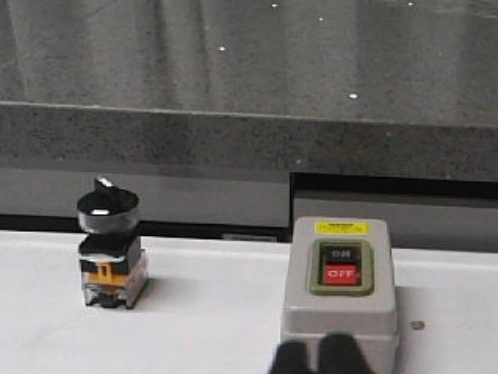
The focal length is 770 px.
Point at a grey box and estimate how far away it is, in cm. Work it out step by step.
Location: (339, 313)
Opposite edges: (284, 296), (397, 304)
Size in pixels = sqrt((397 - 284)**2 + (304 - 296)**2) = 113 px
Real size ~ 5.7 cm
Depth = focal length * real size / size in pixels = 770 * 5.7 / 113 = 38.8 cm
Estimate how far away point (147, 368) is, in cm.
41.3
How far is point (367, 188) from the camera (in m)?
0.531
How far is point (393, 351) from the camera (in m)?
0.393
